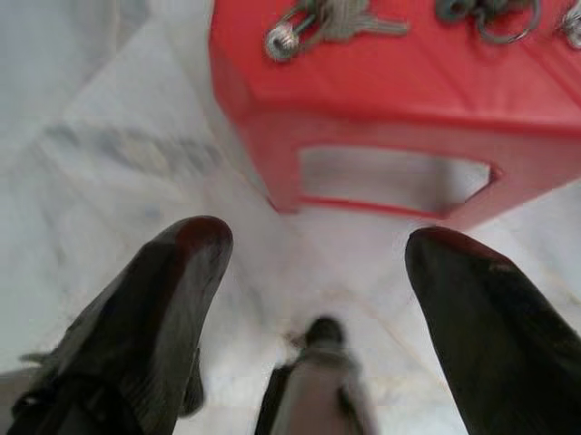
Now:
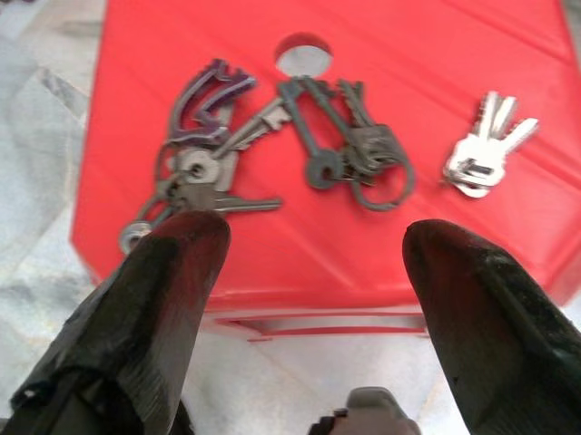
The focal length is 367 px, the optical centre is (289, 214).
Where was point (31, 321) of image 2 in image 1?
[65, 158]
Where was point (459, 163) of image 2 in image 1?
[576, 14]
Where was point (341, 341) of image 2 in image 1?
[355, 220]
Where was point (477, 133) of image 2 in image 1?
out of view
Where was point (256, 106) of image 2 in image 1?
out of view
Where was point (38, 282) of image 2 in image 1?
[72, 122]
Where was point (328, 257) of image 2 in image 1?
[442, 79]
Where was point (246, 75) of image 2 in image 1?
out of view
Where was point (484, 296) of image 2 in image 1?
on the gripper
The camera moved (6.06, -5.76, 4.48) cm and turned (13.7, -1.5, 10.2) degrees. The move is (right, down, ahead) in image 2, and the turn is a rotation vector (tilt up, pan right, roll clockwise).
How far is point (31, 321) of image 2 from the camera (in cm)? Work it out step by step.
Same point in image 1: (65, 158)
Lens distortion: small
With the camera's turn undone = (65, 158) rotated by (-13.7, 1.5, -10.2) degrees = (78, 285)
Shift in x = 78 - 31 = 47 px
Pixels from centre = 78 - 289 = -211 px
Depth = (focal length * move right - pixels from centre * move ahead) / shift = (367 * 6.06 - (-211) * 4.48) / 47 = (2224.02 - (-945.28)) / 47 = 3169.3 / 47 = 67.4 cm
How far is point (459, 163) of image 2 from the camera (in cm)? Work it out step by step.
Same point in image 1: (576, 14)
Lens distortion: small
With the camera's turn undone = (576, 14) rotated by (-13.7, 1.5, -10.2) degrees = (531, 71)
Shift in y = 71 - 163 = -92 px
Pixels from centre = 71 - 214 = -143 px
Depth = (focal length * move down - pixels from centre * move ahead) / shift = (367 * (-5.76) - (-143) * 4.48) / (-92) = (-2113.92 - (-640.64)) / (-92) = -1473.28 / (-92) = 16.0 cm
